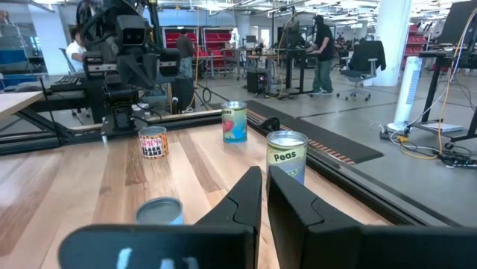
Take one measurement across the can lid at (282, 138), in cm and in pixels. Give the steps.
Physical size ≈ 6.6 cm
Endpoints: (267, 138), (307, 138)
Apparent size = 307 − 267 = 40 px
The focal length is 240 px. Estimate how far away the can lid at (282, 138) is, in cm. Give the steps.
Depth = focal length × physical size / apparent size = 240 × 6.6 / 40 = 39.6 cm
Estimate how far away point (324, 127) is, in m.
3.193
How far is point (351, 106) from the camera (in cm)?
410.3
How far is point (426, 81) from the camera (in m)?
4.690
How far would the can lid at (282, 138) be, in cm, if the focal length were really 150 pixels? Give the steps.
Depth = focal length × physical size / apparent size = 150 × 6.6 / 40 = 24.8 cm
